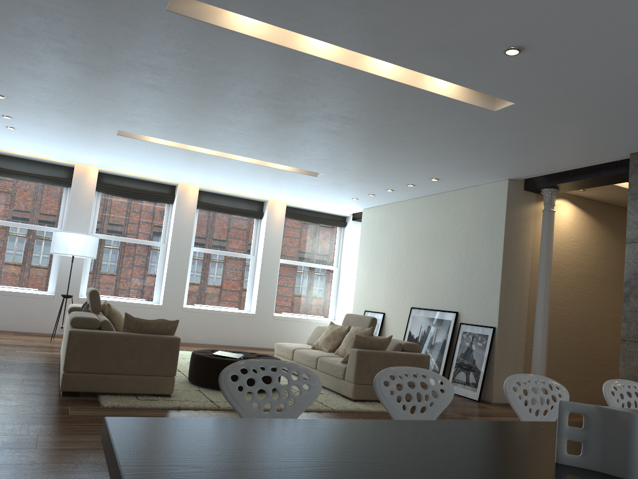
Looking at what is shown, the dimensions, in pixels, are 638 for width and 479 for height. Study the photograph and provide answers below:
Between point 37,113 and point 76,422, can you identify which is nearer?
point 76,422

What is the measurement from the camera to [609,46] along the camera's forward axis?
3.73 meters

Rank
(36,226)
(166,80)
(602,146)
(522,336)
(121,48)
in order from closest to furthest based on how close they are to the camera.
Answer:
(121,48)
(166,80)
(602,146)
(522,336)
(36,226)

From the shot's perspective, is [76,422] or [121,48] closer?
[76,422]

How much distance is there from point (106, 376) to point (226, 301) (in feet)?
20.3

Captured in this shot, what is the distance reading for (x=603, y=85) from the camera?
14.2 ft

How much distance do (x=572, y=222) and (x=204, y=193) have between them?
22.2 feet

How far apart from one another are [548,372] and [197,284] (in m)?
6.59

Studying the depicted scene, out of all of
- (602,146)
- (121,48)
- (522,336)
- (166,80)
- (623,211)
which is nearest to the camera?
(121,48)

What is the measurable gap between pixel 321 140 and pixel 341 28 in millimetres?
2781

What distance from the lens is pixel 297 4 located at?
3.63 metres

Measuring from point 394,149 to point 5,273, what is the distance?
7181mm

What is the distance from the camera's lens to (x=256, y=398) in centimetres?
213

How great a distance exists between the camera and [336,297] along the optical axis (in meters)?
12.3

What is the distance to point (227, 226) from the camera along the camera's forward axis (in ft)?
37.2

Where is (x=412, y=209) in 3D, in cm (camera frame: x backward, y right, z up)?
(-955, 161, 52)

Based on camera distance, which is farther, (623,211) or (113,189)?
(113,189)

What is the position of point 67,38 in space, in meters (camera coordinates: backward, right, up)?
(-4.55, -2.07, 1.65)

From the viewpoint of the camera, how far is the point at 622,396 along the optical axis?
5.60 metres

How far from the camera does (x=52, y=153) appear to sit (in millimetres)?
9113

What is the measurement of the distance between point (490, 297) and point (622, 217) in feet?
8.95

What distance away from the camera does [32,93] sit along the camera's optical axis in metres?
6.10

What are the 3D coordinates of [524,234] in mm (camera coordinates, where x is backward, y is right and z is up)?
(-7598, 2832, 73)
